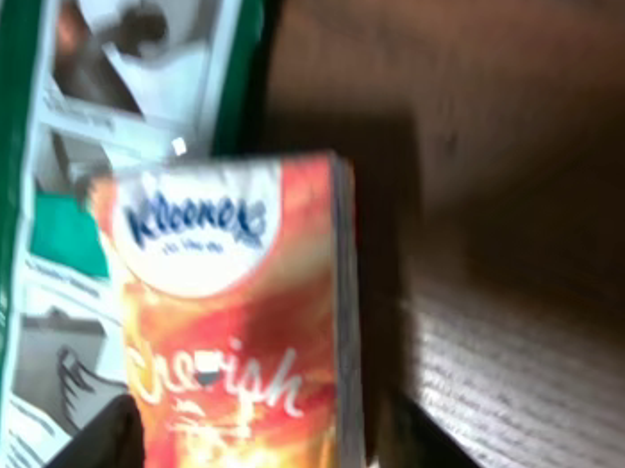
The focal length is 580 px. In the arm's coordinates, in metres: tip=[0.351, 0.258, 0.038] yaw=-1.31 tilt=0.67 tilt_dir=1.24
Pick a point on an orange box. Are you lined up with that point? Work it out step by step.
Orange box: pixel (225, 233)
Spot straight below the gripper: (298, 411)
Gap right in the picture ≈ -0.015 m
Gap up in the picture ≈ 0.033 m
Picture right, in the arm's axes = (cos(yaw), sin(yaw)) = (cos(-1.31), sin(-1.31)) = (0.258, -0.966)
Picture up, in the arm's axes = (-sin(yaw), cos(yaw)) = (0.966, 0.258)
Move = gap right × picture right + gap up × picture up = -0.015 × (0.258, -0.966) + 0.033 × (0.966, 0.258) = (0.028, 0.023) m
Goal = tip + move = (0.351, 0.258) + (0.028, 0.023) = (0.379, 0.281) m
Distance to move = √(0.028² + 0.023²) = 0.036 m
Lined up (within 0.02 m)? 0.036 ≥ 0.02, so no
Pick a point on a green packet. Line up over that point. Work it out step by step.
Green packet: pixel (99, 20)
Spot straight below the gripper: (298, 411)
Gap right in the picture ≈ -0.068 m
Gap up in the picture ≈ 0.085 m
Picture right, in the arm's axes = (cos(yaw), sin(yaw)) = (cos(-1.31), sin(-1.31)) = (0.258, -0.966)
Picture up, in the arm's axes = (-sin(yaw), cos(yaw)) = (0.966, 0.258)
Move = gap right × picture right + gap up × picture up = -0.068 × (0.258, -0.966) + 0.085 × (0.966, 0.258) = (0.065, 0.088) m
Goal = tip + move = (0.351, 0.258) + (0.065, 0.088) = (0.416, 0.346) m
Distance to move = √(0.065² + 0.088²) = 0.109 m
Already lined up (within 0.02 m)? 0.109 ≥ 0.02, so no
